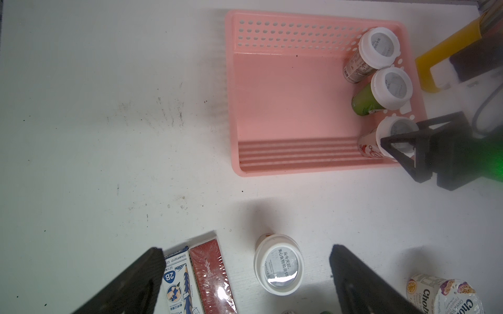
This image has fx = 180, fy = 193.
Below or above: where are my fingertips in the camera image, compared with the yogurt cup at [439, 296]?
Above.
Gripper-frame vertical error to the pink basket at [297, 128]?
2.7 cm down.
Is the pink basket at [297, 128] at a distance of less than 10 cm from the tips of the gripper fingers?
no
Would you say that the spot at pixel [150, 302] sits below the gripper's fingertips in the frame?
Yes.
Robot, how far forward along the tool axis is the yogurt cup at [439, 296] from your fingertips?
Approx. 9.4 cm.
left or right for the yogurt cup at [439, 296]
Right!
